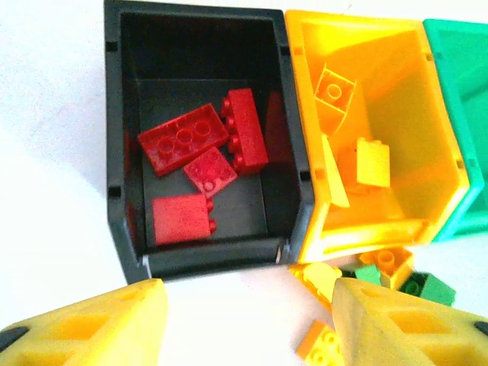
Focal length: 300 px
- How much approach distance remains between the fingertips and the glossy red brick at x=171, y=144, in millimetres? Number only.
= 153
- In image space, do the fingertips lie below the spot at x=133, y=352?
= no
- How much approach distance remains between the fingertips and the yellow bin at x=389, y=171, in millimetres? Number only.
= 164
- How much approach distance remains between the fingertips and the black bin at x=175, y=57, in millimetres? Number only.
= 186
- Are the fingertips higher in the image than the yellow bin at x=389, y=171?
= no
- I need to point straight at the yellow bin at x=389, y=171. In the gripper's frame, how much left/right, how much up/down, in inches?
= right: 4.7, then down: 1.2
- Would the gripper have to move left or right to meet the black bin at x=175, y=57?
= left
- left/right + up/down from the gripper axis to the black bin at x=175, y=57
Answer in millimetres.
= left: 57, then up: 59
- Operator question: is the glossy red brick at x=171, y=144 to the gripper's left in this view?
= yes
